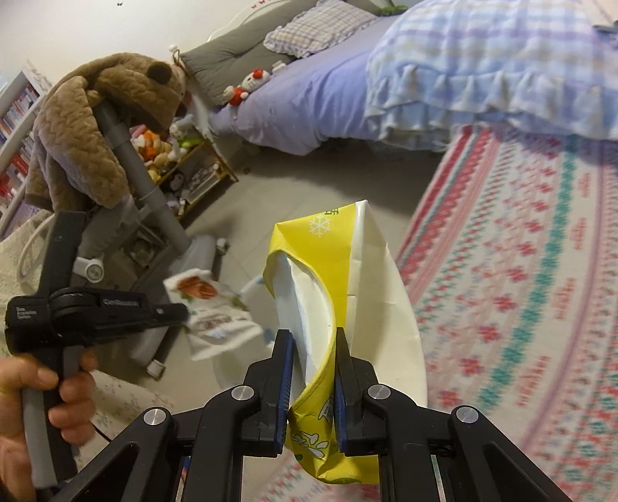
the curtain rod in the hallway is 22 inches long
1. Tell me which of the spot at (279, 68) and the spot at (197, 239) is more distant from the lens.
the spot at (279, 68)
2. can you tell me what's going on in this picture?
a gripper holds up a yellow and white bag in a bedroom with a bed, a patterned cloth on the right, some stuffed toys on the left and a hand holding another black device.
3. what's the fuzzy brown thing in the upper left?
a draped fluffy cloth or plush
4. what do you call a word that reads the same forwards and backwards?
a palindrome
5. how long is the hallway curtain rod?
22 inches
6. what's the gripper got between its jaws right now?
a yellow and white bag
